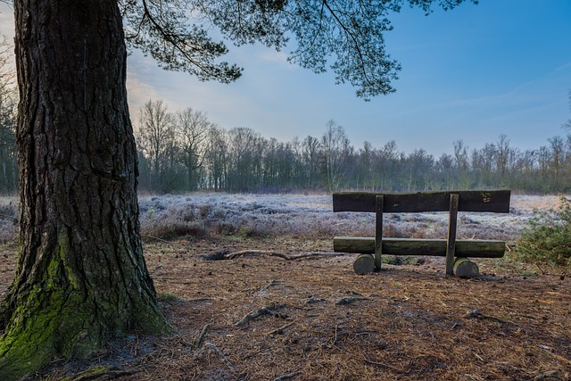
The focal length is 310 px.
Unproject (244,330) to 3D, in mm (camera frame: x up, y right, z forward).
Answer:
(-1123, -325, 2502)

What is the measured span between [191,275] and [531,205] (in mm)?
26025

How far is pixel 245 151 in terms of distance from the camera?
5328cm

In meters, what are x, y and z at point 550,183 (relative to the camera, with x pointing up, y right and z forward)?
(0.89, 33.05, 39.00)

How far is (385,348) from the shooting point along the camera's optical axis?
2213 mm

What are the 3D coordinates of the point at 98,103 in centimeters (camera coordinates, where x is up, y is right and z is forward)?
(65, -140, 234)

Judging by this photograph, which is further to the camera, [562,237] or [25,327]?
[562,237]

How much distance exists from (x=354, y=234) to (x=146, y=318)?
9.70 meters

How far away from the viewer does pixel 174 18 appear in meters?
4.95

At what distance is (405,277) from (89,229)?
418cm

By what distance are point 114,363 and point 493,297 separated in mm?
3791

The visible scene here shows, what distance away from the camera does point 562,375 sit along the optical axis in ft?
6.23

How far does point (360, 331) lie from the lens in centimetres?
245

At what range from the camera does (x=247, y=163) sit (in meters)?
51.2

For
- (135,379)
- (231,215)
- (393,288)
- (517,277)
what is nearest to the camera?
(135,379)

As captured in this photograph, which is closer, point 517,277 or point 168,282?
point 168,282

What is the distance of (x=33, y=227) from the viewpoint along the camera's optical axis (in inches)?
89.5

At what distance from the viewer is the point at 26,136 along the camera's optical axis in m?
2.29

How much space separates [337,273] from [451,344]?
2.85 metres

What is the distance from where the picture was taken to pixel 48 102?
2.23m

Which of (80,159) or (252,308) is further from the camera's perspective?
(252,308)

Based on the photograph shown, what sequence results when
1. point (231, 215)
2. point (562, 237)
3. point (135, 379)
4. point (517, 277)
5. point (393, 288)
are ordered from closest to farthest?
1. point (135, 379)
2. point (393, 288)
3. point (517, 277)
4. point (562, 237)
5. point (231, 215)

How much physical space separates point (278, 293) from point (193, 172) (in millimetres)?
39693
